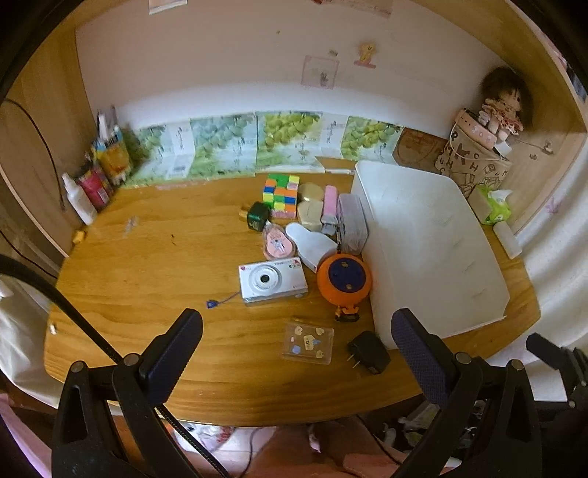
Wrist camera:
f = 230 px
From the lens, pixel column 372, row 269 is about 13.0 inches away.
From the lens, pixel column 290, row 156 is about 20.6 inches away.
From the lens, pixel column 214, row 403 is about 9.2 inches away.
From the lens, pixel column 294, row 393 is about 10.0 inches away.
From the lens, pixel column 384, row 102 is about 17.1 inches away.
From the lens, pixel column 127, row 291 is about 12.0 inches away.
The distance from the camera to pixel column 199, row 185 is 17.7 inches.
